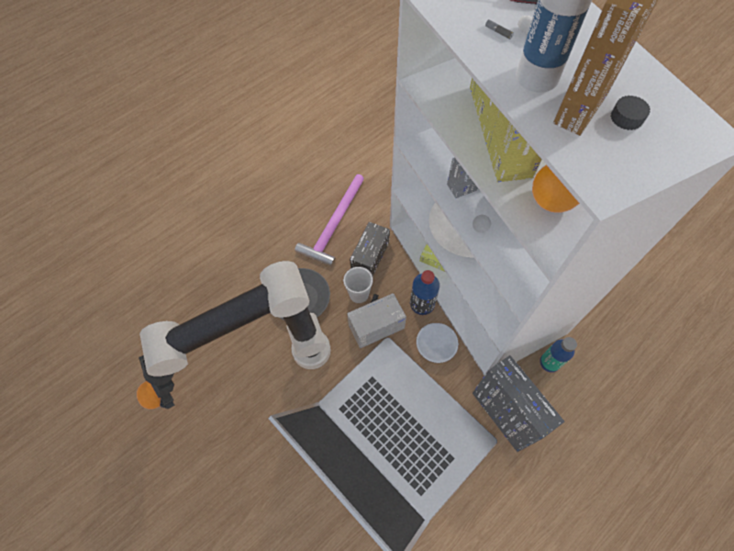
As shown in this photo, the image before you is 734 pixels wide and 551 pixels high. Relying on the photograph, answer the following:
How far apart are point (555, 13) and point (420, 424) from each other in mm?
868

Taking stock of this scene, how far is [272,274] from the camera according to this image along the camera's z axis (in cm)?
89.7

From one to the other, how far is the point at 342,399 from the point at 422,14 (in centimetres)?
81.9

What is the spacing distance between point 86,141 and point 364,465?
4.246 feet

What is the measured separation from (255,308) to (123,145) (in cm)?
98.1

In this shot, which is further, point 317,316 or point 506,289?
point 317,316

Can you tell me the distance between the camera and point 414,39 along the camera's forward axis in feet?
2.885

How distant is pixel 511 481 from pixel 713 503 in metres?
0.430

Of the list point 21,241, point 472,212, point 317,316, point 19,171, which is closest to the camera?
point 472,212

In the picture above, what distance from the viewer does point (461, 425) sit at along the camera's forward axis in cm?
115.5

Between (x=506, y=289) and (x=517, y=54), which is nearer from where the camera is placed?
(x=517, y=54)

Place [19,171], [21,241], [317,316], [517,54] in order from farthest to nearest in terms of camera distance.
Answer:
[19,171], [21,241], [317,316], [517,54]

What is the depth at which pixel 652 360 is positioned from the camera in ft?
4.033

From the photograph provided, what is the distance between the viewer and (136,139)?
5.158 ft

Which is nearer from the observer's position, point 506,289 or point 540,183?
point 540,183

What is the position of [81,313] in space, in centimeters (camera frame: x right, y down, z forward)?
(-74.3, 9.9, 130.9)

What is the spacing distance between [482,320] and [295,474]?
538 mm

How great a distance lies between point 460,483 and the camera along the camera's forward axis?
1.100 meters

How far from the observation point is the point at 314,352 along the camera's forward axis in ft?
3.771

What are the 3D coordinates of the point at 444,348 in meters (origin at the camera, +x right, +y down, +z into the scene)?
(0.192, 0.181, 1.247)

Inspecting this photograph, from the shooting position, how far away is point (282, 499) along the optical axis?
110.3 cm

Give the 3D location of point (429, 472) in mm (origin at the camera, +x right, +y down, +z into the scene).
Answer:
(139, 434, 1111)

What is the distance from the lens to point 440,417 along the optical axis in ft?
3.821
